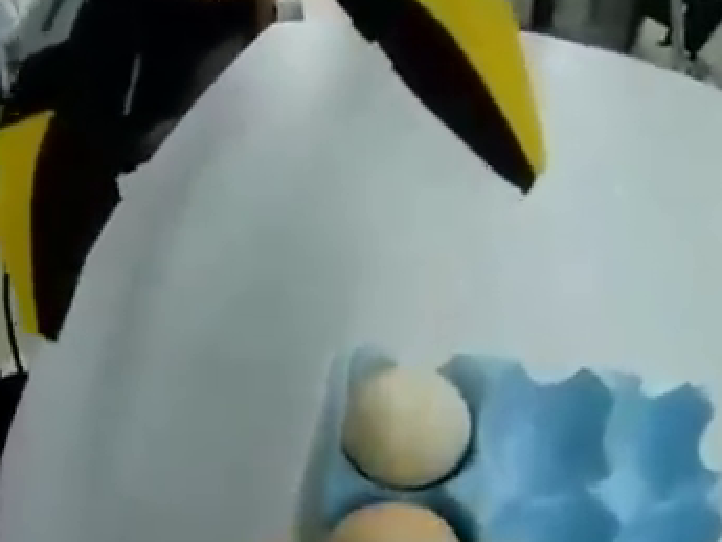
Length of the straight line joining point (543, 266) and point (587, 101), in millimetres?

approx 204 mm

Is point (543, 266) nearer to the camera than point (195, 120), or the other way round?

Should be point (543, 266).

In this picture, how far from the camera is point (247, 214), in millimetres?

The depth is 253 mm.

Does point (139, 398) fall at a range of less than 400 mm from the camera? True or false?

true

